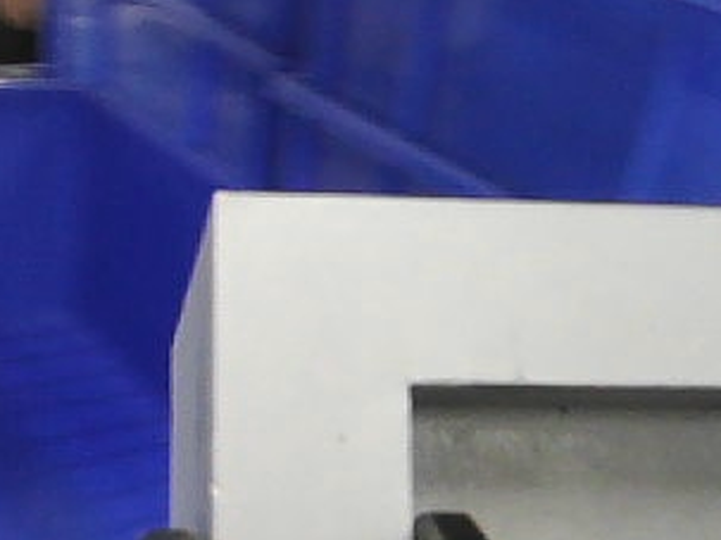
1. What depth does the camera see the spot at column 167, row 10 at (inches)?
39.6 in.
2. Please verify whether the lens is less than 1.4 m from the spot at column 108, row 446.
Yes.
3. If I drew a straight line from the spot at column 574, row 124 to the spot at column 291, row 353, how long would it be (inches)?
23.6 in.
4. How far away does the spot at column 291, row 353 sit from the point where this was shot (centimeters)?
10.9 cm.
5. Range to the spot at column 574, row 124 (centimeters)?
68.8 cm.
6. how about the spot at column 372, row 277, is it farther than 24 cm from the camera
No.
